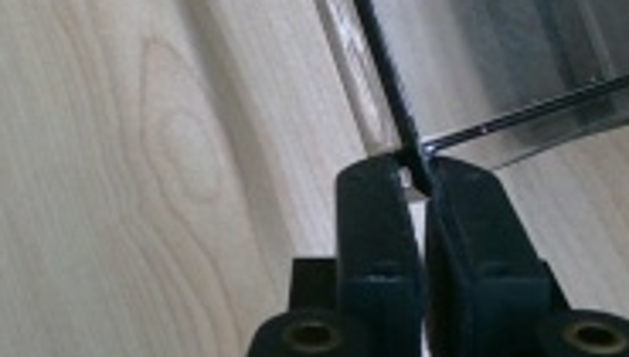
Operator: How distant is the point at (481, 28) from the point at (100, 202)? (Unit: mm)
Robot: 112 millimetres
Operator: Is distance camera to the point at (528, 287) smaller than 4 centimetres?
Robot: No
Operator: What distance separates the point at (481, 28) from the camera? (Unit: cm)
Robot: 20.2 centimetres
